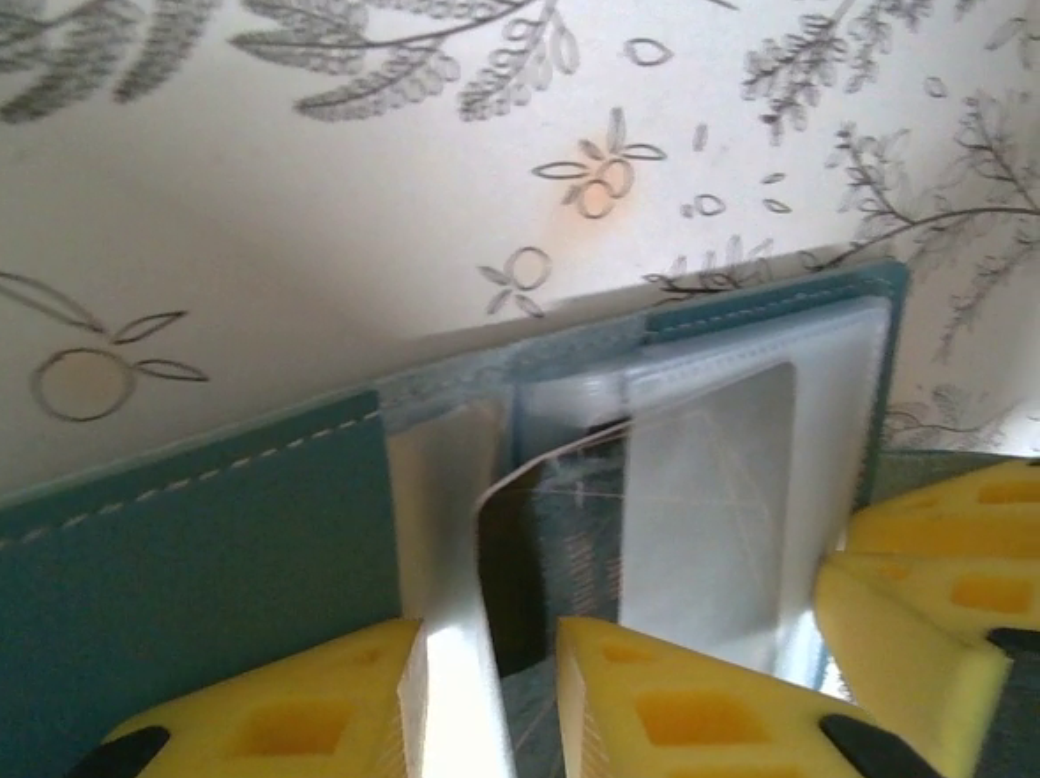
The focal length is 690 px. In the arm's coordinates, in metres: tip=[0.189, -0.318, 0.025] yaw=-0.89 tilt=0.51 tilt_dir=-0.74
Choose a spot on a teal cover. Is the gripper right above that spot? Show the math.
Teal cover: at (140, 572)
Where the gripper would land: (493, 646)
Offset right in the picture ~ -0.040 m
Offset up in the picture ~ 0.024 m
Picture right, in the arm's axes = (cos(yaw), sin(yaw)) = (cos(-0.89), sin(-0.89)) = (0.629, -0.777)
Picture up, in the arm's axes = (-sin(yaw), cos(yaw)) = (0.777, 0.629)
Move = offset right * picture right + offset up * picture up = -0.040 * (0.629, -0.777) + 0.024 * (0.777, 0.629) = (-0.007, 0.046) m
Target = tip + move = (0.189, -0.318) + (-0.007, 0.046) = (0.182, -0.272) m
Distance to move = sqrt((-0.007)**2 + 0.046**2) = 0.047 m
Lined up (within 0.02 m)? 0.047 >= 0.02, so no
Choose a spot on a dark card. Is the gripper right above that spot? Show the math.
Dark card: at (514, 554)
Where the gripper would land: (493, 646)
Offset right in the picture ~ 0.004 m
Offset up in the picture ~ 0.014 m
Picture right, in the arm's axes = (cos(yaw), sin(yaw)) = (cos(-0.89), sin(-0.89)) = (0.629, -0.777)
Picture up, in the arm's axes = (-sin(yaw), cos(yaw)) = (0.777, 0.629)
Move = offset right * picture right + offset up * picture up = 0.004 * (0.629, -0.777) + 0.014 * (0.777, 0.629) = (0.013, 0.006) m
Target = tip + move = (0.189, -0.318) + (0.013, 0.006) = (0.202, -0.312) m
Distance to move = sqrt(0.013**2 + 0.006**2) = 0.014 m
Lined up (within 0.02 m)? 0.014 < 0.02, so yes
